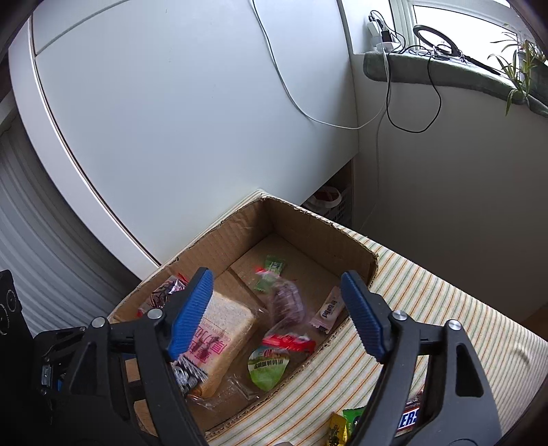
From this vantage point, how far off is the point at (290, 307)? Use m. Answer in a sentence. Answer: The point at (290, 307) lies at roughly 0.182 metres from the camera.
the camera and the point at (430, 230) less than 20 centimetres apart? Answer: No
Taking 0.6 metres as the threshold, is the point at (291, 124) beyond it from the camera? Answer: No
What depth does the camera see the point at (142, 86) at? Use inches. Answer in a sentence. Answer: Looking through the camera, the point at (142, 86) is about 7.5 inches away.
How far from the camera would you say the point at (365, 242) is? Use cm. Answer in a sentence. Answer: Looking through the camera, the point at (365, 242) is about 24.4 centimetres away.
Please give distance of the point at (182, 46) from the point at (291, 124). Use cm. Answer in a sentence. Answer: The Euclidean distance from the point at (182, 46) to the point at (291, 124) measures 25.6 centimetres.
